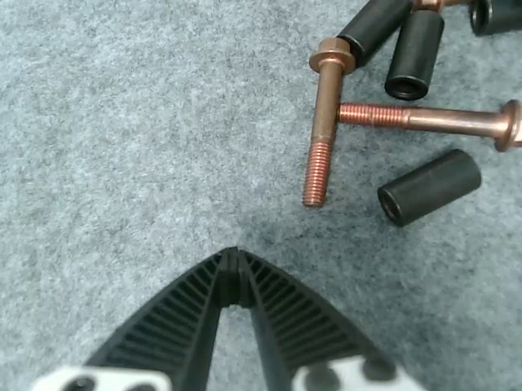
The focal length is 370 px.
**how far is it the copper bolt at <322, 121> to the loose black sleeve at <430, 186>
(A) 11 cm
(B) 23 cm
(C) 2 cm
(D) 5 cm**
(D) 5 cm

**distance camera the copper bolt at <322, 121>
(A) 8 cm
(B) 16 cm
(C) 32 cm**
(B) 16 cm

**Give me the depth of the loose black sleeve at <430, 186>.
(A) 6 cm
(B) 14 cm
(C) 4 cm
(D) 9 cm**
(B) 14 cm

